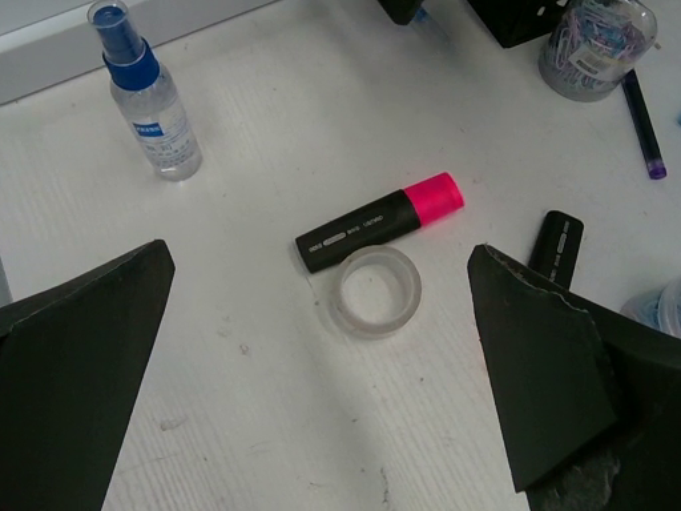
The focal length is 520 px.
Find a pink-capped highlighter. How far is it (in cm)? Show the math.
Pixel: (379, 224)
Opposite edges: (299, 256), (459, 188)
Apparent span = √((459 - 299)² + (256 - 188)²) = 174 px
True span ≈ 10.7 cm
Distance from the camera = focal length · true span / apparent span = 520 · 10.7 / 174 = 32.0 cm
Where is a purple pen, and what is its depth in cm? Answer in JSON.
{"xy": [640, 121], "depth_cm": 36.4}
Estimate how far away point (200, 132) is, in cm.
34.7
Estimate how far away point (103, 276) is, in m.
0.114
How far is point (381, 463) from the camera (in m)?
0.271
